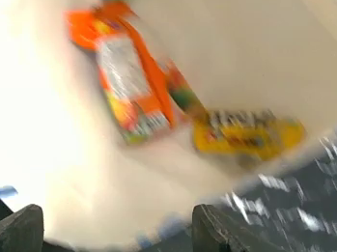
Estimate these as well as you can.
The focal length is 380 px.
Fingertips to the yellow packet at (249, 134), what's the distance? 11.8 in
